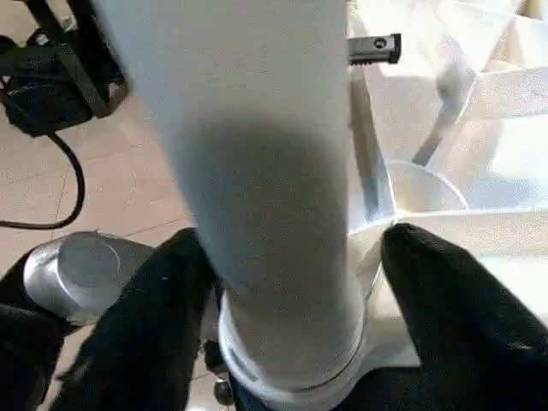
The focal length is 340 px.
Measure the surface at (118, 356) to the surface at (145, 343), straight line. 0.005 metres
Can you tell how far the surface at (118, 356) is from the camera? 0.058 metres
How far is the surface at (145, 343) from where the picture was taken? 0.061 metres
